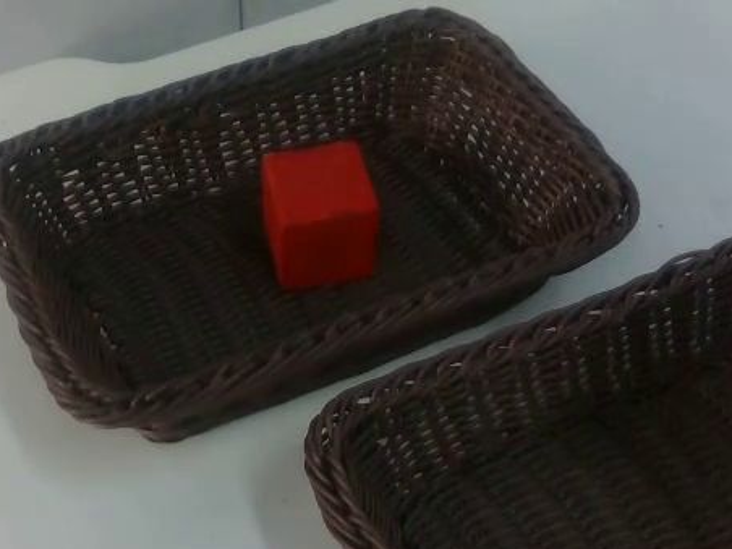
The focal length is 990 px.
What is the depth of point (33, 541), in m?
0.461
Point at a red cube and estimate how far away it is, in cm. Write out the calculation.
Location: (316, 190)
Endpoints: (310, 148), (333, 283)
Apparent size = sqrt((333 - 310)^2 + (283 - 148)^2) = 137 px
Actual size: about 6.8 cm
Depth = focal length * actual size / apparent size = 990 * 6.8 / 137 = 49.1 cm
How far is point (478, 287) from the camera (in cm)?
44.6
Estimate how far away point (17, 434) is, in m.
0.494
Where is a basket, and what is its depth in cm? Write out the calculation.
Location: (119, 211)
Endpoints: (16, 317), (571, 114)
Apparent size = sqrt((571 - 16)^2 + (317 - 114)^2) = 591 px
Actual size: about 29.5 cm
Depth = focal length * actual size / apparent size = 990 * 29.5 / 591 = 49.4 cm
